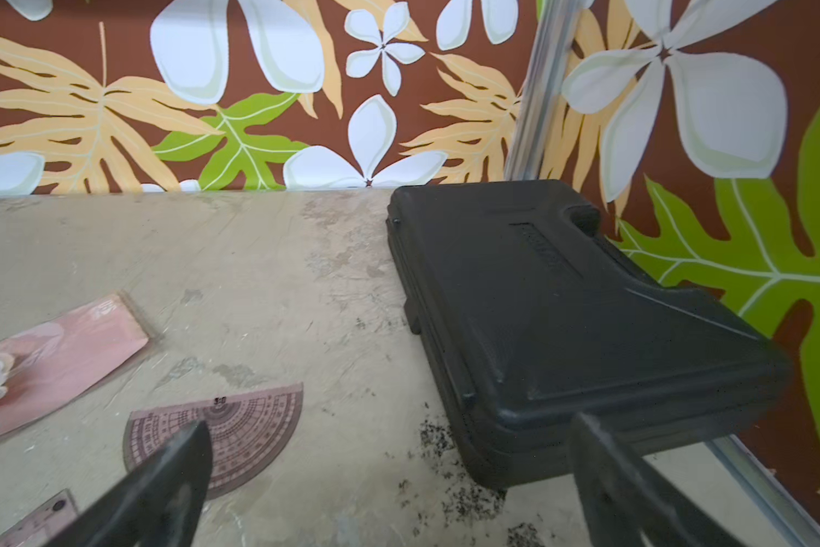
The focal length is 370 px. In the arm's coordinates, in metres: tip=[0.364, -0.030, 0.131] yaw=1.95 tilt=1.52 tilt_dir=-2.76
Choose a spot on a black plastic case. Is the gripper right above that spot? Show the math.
Black plastic case: at (575, 313)
Where the gripper would land: below the image
Offset right in the image ~ 0.114 m
Offset up in the image ~ 0.113 m
Image right, in the arm's axes = (cos(yaw), sin(yaw)) = (cos(1.95), sin(1.95)) = (-0.370, 0.929)
Image up, in the arm's axes = (-sin(yaw), cos(yaw)) = (-0.929, -0.370)
Move = offset right * image right + offset up * image up = 0.114 * (-0.370, 0.929) + 0.113 * (-0.929, -0.370) = (-0.147, 0.064) m
New position = tip + move = (0.364, -0.030) + (-0.147, 0.064) = (0.217, 0.034) m
Distance to move = sqrt((-0.147)**2 + 0.064**2) = 0.160 m
Lined up (within 0.02 m)? 0.160 >= 0.02, so no
